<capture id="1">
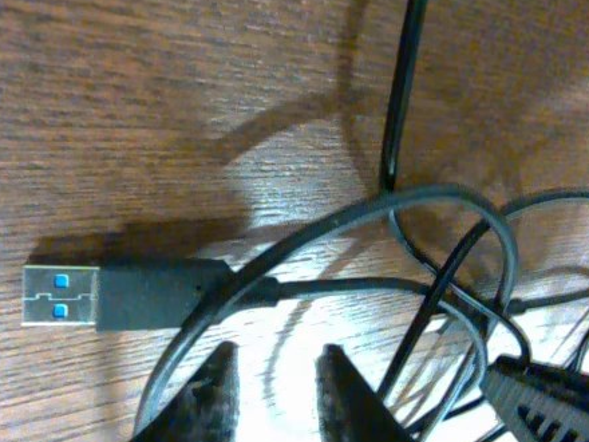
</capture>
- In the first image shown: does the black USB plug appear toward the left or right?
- left
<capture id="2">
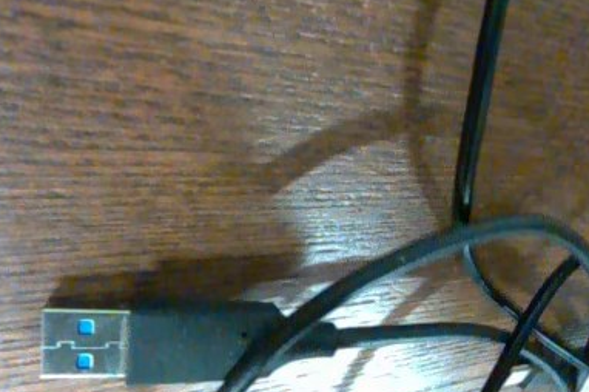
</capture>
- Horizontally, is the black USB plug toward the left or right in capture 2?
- left
